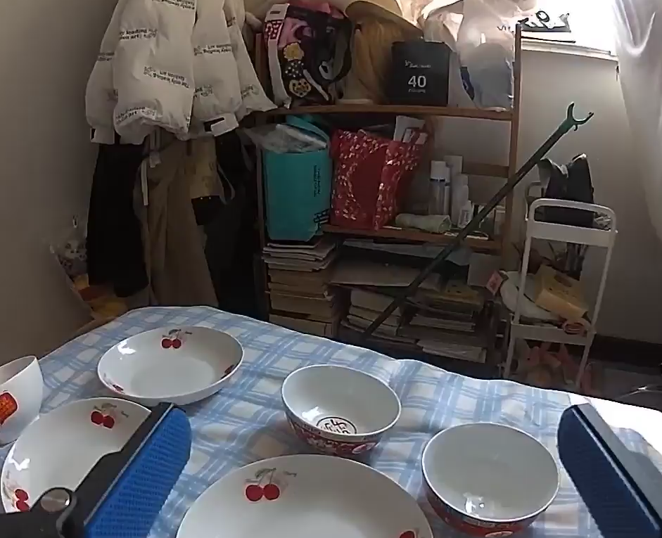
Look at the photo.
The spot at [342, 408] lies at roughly 43.9 cm from the camera.
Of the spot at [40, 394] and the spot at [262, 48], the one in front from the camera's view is the spot at [40, 394].
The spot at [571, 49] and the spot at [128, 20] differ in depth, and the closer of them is the spot at [128, 20].
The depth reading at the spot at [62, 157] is 116.7 cm.
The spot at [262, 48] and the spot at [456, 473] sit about 111.6 cm from each other.
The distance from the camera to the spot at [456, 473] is 33.3 cm.
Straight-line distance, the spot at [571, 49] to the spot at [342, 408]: 120.1 cm.
